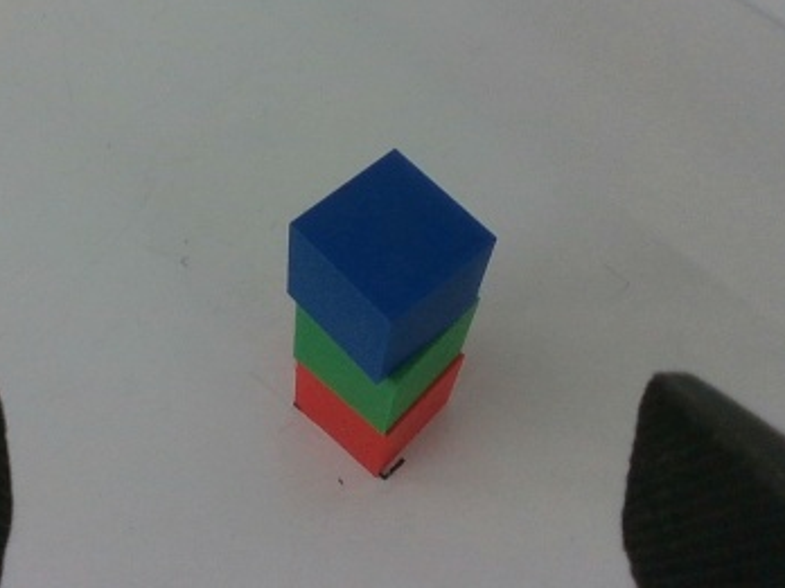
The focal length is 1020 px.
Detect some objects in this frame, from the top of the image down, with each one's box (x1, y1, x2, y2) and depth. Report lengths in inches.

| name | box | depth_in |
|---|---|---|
| blue cube | [289, 151, 496, 381] | 13.2 |
| green cube | [293, 300, 478, 433] | 15.2 |

